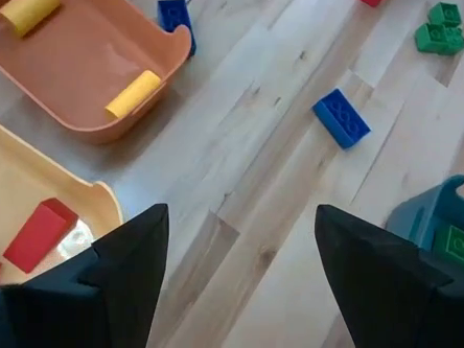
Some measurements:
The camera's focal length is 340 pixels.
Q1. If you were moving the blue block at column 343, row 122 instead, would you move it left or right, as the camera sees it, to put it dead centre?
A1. Left

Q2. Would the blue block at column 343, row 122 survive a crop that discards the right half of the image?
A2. No

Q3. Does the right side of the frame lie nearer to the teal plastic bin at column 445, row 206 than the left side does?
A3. Yes

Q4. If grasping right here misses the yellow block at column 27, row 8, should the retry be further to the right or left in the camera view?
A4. Left

